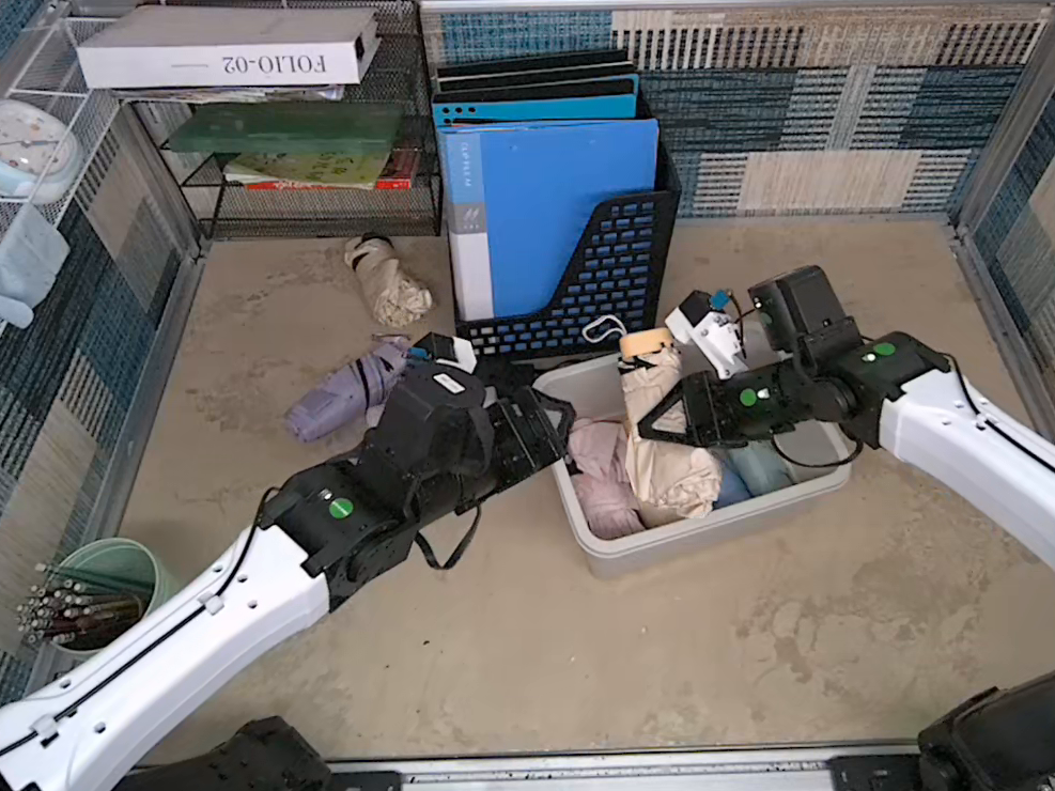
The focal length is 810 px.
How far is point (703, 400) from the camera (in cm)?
71.2
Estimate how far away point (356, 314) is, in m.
1.134
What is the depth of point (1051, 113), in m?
1.070
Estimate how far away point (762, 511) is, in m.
0.796
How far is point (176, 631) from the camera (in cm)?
46.1
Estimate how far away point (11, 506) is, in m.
0.856
